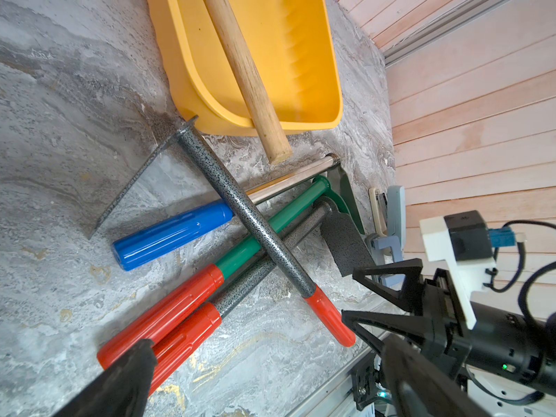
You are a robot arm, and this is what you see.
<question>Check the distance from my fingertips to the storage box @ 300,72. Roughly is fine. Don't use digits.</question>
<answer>Thirty-eight centimetres</answer>
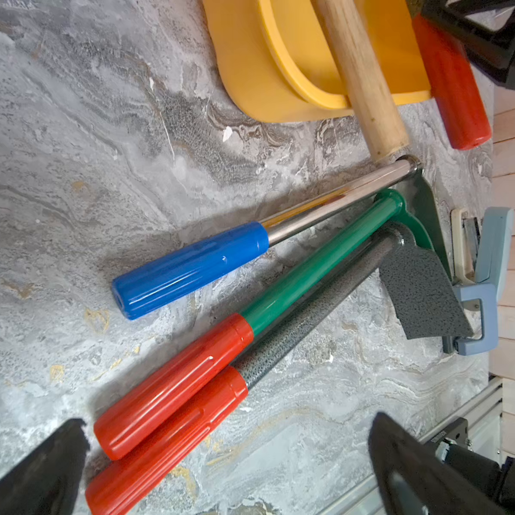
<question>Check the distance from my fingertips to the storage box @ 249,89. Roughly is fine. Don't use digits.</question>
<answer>Nineteen centimetres</answer>
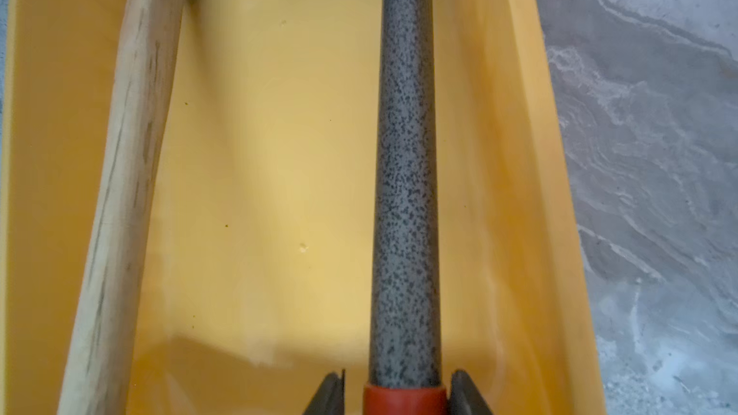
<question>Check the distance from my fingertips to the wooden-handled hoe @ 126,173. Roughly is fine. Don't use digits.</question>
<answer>Fifteen centimetres</answer>
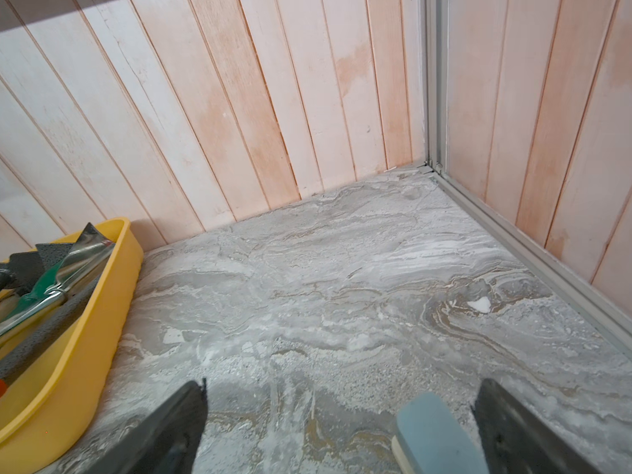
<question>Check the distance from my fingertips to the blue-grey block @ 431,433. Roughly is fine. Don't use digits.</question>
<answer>Eleven centimetres</answer>
